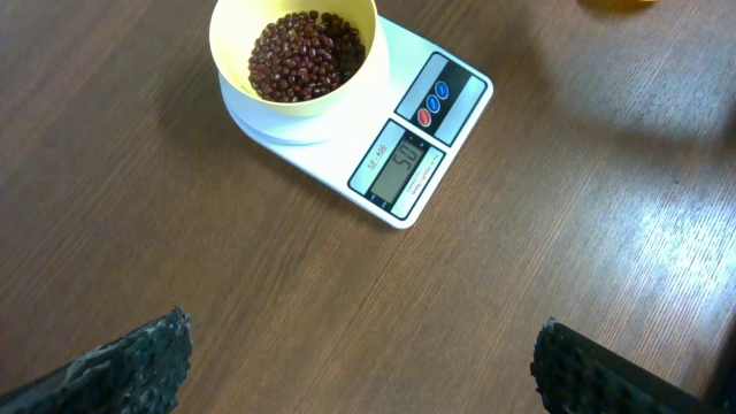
| fingertip-to-bowl at pixel (242, 16) lateral offset | 10 cm left |
| distance from camera to the display at pixel (392, 178) | 30 cm |
| the display at pixel (392, 178) left/right of gripper | right |
| the scale at pixel (376, 147) from gripper fingertips | 23 cm |
